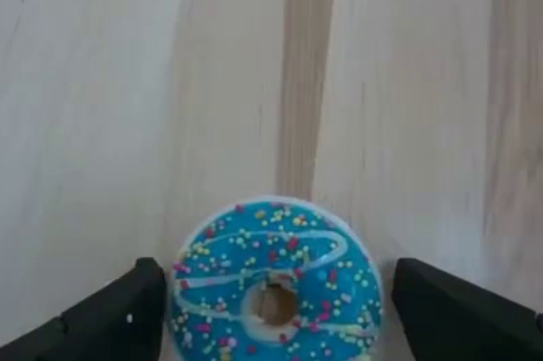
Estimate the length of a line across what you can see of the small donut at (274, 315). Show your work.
True size ≈ 4.6 cm
Opposite edges: (170, 309), (382, 309)
Size in the image = 382 − 170 = 212 px
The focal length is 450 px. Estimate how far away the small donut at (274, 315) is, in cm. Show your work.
Distance from the camera = focal length × true size ÷ size in the image = 450 × 4.6 ÷ 212 = 9.8 cm
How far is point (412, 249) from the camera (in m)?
0.112
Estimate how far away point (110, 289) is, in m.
0.088
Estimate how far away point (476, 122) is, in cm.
11.8
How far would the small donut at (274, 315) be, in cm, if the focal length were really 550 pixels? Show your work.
Distance from the camera = focal length × true size ÷ size in the image = 550 × 4.6 ÷ 212 = 11.9 cm
